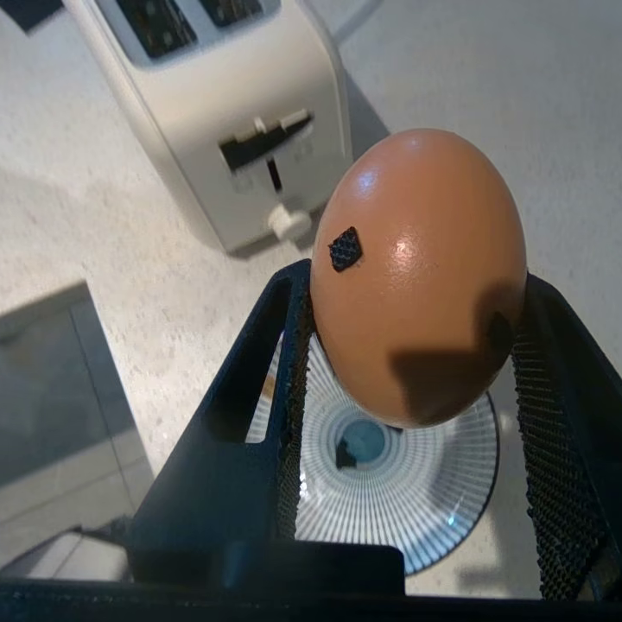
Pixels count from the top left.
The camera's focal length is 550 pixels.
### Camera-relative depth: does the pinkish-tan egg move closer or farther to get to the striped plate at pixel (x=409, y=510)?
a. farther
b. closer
a. farther

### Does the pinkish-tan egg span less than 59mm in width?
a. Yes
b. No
a. Yes

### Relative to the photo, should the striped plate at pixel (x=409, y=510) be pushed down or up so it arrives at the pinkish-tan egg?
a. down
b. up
b. up

